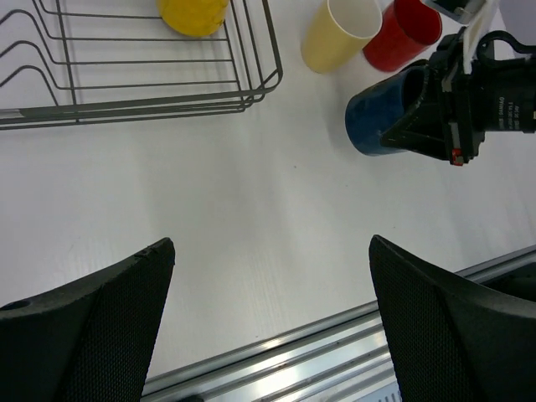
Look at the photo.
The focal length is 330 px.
What left-right shift would put the TCP in line with the rack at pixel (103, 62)? 19.9 cm to the left
is the yellow mug at pixel (193, 17) more right than the gripper fingers
True or false? false
how much further does the gripper need to advance to be level with the yellow mug at pixel (193, 17) 32.7 cm
